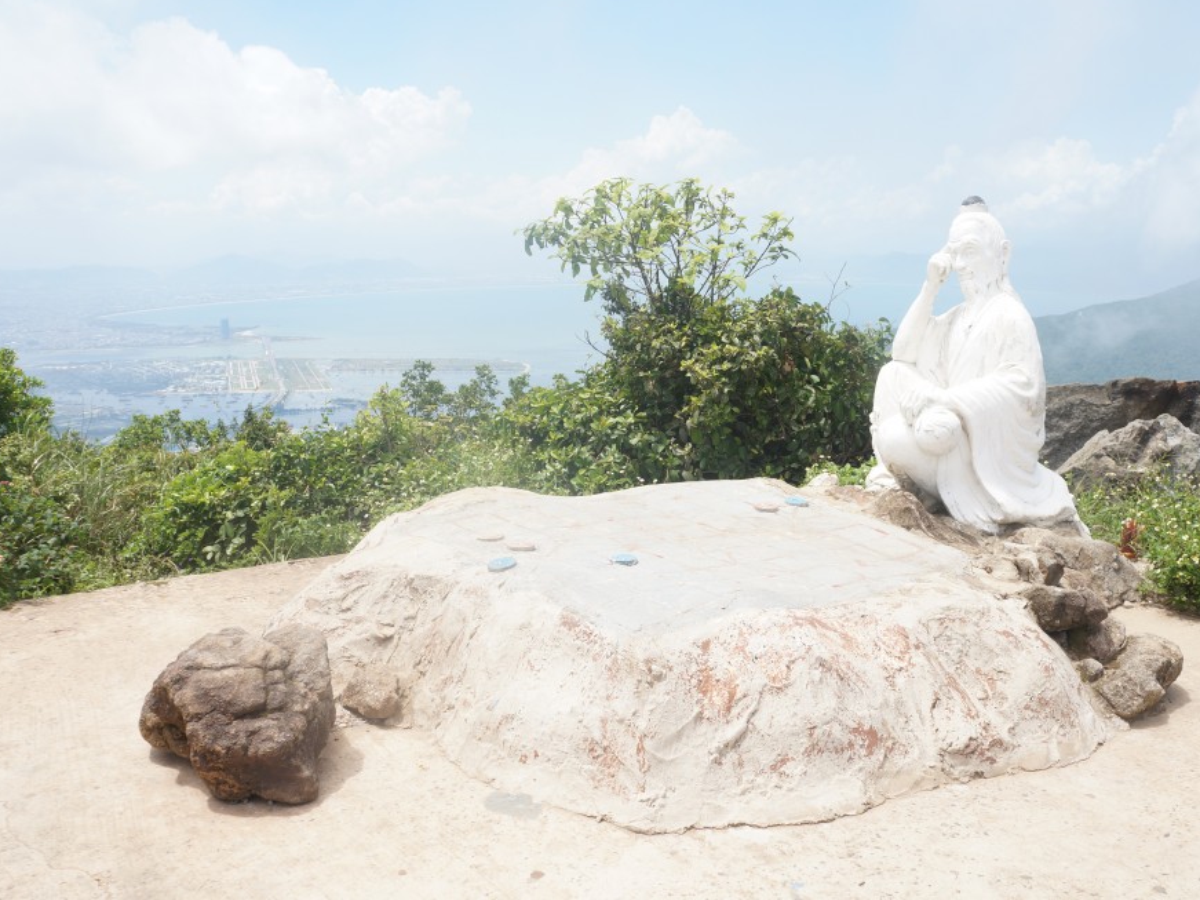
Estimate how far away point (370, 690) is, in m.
4.945
